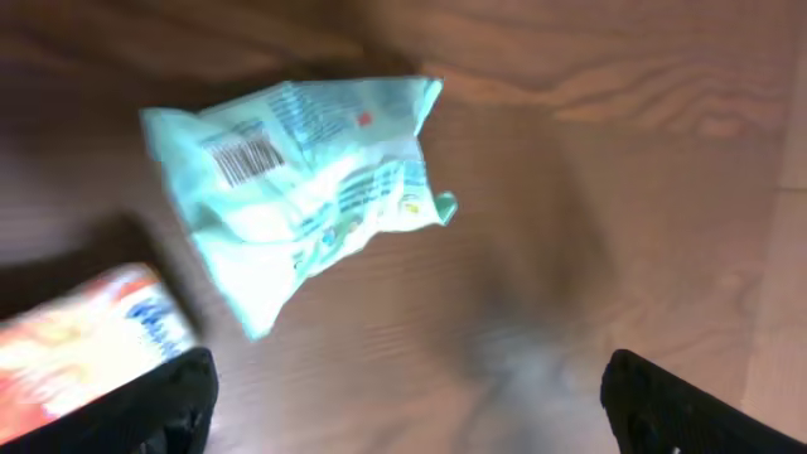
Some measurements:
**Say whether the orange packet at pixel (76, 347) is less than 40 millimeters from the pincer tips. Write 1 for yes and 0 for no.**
0

